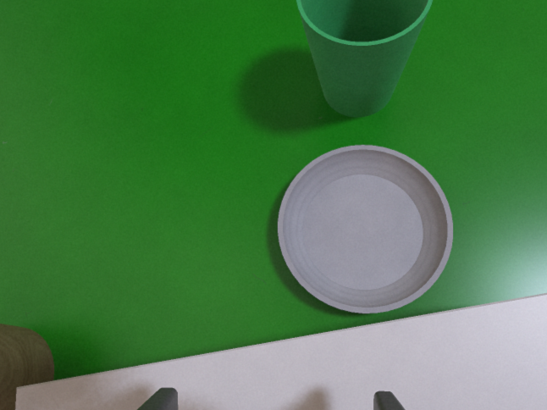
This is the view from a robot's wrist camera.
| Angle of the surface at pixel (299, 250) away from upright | 43° |
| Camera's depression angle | 70° |
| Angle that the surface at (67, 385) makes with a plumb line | 90° |
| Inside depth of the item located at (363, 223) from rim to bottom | 0.015 metres |
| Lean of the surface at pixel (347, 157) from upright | 32° |
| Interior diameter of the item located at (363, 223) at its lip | 0.100 metres |
